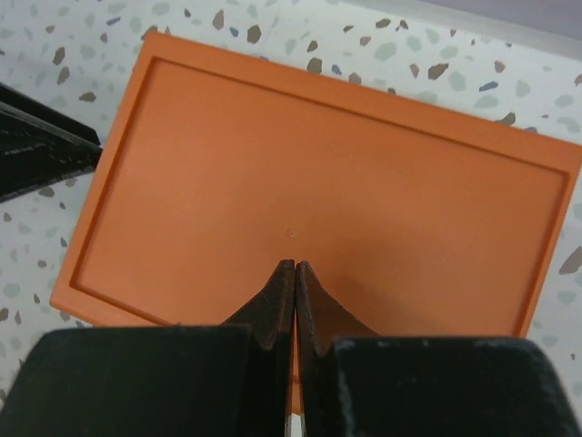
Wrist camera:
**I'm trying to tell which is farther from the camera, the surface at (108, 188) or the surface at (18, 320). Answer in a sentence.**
Depth comparison of the surface at (108, 188) and the surface at (18, 320): the farther is the surface at (18, 320).

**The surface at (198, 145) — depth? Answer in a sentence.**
The surface at (198, 145) lies at roughly 19.0 cm from the camera.

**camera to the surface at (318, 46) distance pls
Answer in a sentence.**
The surface at (318, 46) has a depth from the camera of 33.8 cm.

